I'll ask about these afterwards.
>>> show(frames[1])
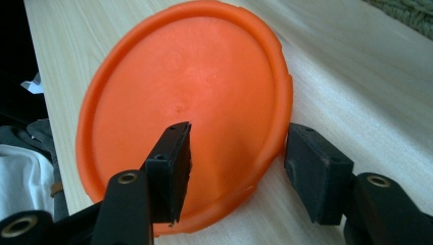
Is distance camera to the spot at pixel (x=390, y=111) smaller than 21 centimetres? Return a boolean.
true
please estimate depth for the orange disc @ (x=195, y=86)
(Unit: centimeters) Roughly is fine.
15
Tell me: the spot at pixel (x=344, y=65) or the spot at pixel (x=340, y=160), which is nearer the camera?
spot at pixel (x=340, y=160)
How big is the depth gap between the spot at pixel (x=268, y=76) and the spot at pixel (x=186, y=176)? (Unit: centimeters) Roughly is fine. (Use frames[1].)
3
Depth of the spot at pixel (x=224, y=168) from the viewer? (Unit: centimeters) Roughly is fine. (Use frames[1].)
13
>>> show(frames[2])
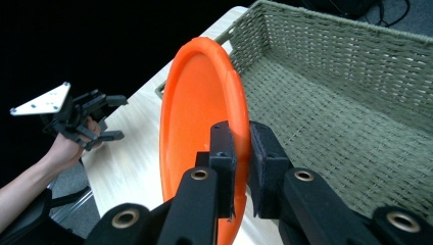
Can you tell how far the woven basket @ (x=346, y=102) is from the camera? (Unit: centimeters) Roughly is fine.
36
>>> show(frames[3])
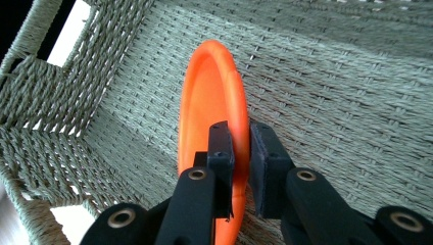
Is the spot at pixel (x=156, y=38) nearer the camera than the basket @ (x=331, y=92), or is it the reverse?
basket @ (x=331, y=92)
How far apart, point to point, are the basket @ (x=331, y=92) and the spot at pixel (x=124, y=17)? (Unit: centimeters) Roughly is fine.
26
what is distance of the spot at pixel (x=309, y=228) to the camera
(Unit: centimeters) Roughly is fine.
5
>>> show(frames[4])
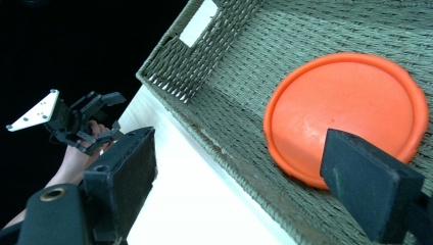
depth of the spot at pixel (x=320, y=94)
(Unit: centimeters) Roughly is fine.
25
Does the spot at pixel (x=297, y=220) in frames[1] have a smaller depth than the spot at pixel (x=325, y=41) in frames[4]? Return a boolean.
true
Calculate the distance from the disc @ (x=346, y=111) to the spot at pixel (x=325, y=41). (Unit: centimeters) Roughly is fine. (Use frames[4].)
12
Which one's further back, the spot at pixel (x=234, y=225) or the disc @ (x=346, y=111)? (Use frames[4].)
spot at pixel (x=234, y=225)
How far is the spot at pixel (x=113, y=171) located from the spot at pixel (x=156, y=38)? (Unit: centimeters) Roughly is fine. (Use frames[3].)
18
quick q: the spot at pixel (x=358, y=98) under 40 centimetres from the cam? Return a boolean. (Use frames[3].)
true
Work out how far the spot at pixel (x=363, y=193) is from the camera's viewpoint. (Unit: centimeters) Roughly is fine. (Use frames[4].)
7
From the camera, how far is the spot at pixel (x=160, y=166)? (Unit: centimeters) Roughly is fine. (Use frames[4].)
42
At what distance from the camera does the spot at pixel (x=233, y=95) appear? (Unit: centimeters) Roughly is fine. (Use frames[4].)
36
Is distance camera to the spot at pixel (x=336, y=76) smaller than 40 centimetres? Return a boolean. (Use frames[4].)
true
